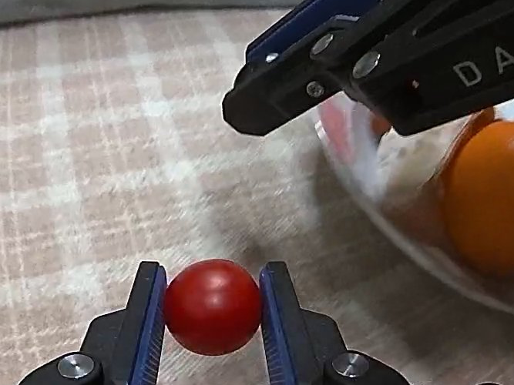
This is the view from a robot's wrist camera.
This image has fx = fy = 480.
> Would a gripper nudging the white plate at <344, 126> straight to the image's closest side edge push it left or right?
right
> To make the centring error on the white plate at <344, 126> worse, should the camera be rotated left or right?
left
